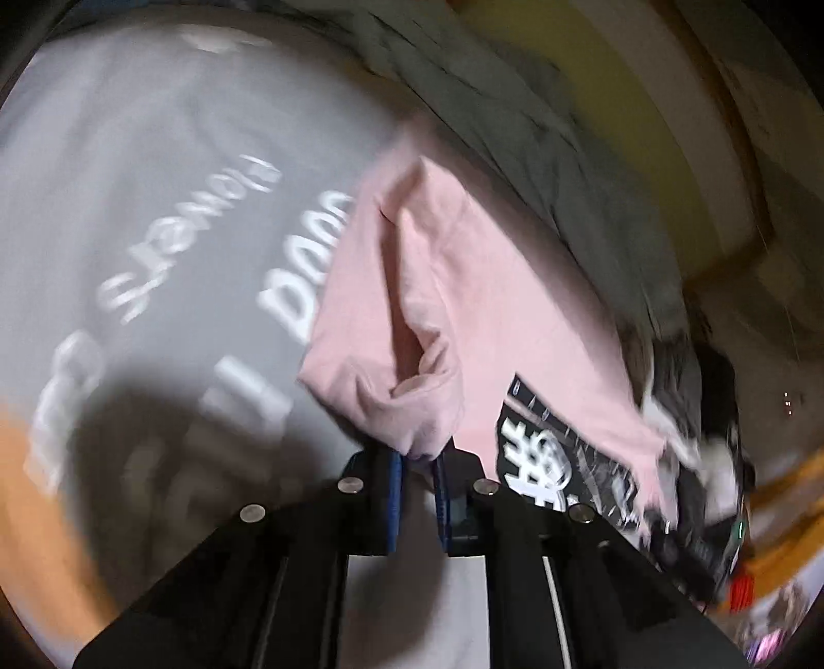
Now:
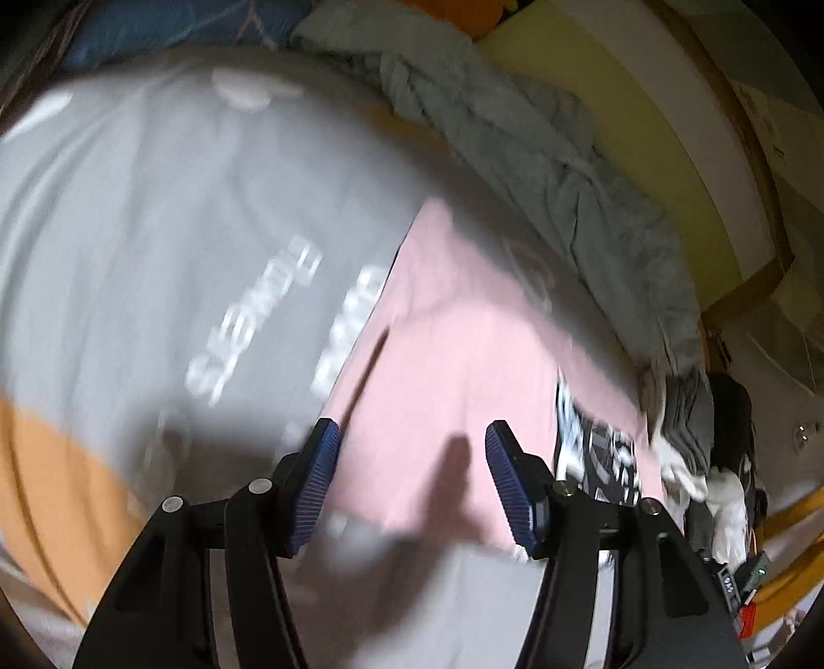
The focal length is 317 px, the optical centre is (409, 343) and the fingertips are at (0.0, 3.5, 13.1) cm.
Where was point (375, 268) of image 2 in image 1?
[341, 195]
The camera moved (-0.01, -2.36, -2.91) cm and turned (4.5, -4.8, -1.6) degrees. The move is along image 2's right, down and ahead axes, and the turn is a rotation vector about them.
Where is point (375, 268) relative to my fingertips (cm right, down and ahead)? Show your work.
Match in image 1: (341, 195)
Lens distortion: too large to triangulate
Estimated depth ≈ 18.4 cm
Right of the camera ≈ -2.1 cm
Down from the camera ≈ -4.5 cm
Offset = (right, down, depth) - fingertips = (-2.1, -4.5, 18.4) - (0.0, 3.5, 13.1) = (-2.1, -8.0, 5.3) cm
Between the fingers? no
